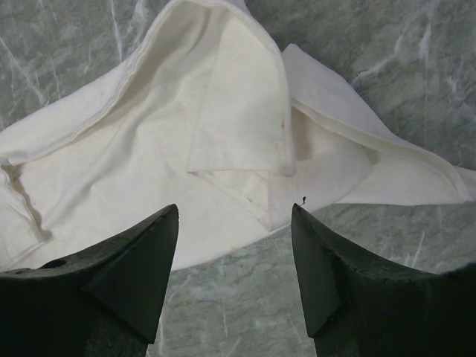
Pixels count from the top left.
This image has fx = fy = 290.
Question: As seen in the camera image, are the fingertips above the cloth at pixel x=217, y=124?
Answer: no

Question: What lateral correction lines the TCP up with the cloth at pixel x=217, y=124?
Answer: left by 1.4cm

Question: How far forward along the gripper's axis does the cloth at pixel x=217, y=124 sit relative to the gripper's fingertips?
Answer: 8.1cm

